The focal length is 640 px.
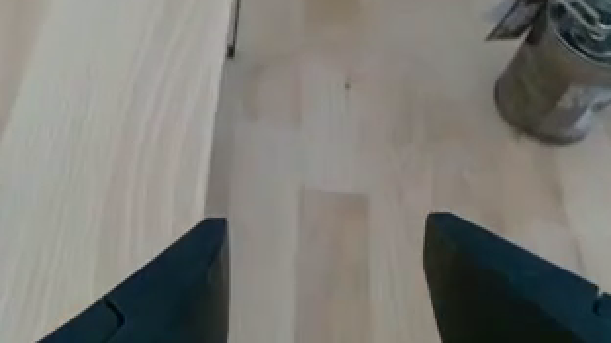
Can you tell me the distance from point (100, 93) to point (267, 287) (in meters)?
0.174

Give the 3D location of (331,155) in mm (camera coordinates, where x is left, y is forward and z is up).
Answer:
(-18, 450, 12)

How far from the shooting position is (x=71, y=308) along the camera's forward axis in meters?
0.230

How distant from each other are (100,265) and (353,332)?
0.642 ft

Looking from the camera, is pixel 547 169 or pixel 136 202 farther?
pixel 547 169

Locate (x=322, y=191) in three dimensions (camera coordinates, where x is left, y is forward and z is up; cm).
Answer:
(-1.1, 43.5, -1.3)

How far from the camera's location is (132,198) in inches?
10.02

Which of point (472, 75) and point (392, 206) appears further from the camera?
point (472, 75)

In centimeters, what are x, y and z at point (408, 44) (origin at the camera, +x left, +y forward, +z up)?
(-8.2, 51.0, 10.3)

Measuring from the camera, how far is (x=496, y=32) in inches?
18.09

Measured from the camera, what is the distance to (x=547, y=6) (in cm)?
42.7

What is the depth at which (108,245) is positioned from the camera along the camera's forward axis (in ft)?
0.800

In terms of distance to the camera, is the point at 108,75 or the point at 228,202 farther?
the point at 228,202

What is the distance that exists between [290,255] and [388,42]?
20.1 cm

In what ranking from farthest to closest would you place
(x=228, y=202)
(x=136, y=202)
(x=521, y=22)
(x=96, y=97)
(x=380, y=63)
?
(x=380, y=63) > (x=521, y=22) > (x=228, y=202) > (x=96, y=97) > (x=136, y=202)

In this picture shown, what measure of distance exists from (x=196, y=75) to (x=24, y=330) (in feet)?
0.427

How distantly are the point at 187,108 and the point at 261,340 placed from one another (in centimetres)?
16.5

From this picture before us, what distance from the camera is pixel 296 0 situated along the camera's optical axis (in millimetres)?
517

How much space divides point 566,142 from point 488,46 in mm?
100

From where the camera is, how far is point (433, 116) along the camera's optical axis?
48.0 centimetres

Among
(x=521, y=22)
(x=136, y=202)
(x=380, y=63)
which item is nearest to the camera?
(x=136, y=202)

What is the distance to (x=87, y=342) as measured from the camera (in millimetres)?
64

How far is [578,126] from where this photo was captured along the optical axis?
46.4 centimetres
